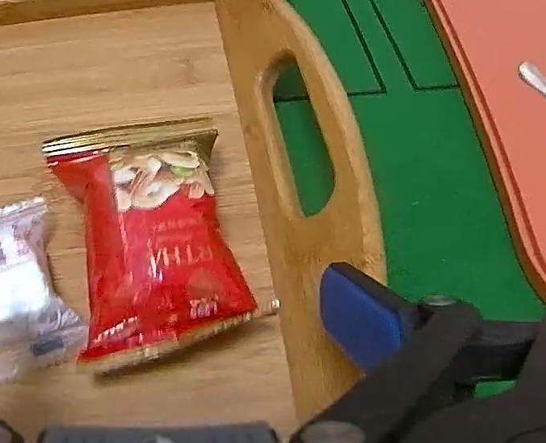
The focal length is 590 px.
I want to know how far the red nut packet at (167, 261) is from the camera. 17.7 centimetres
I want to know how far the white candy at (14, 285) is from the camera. 18.1 centimetres
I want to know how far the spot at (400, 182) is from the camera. 25.4 centimetres
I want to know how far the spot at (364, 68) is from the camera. 29.6 centimetres
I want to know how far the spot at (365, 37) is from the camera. 31.0 centimetres
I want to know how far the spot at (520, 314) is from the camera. 21.8 centimetres
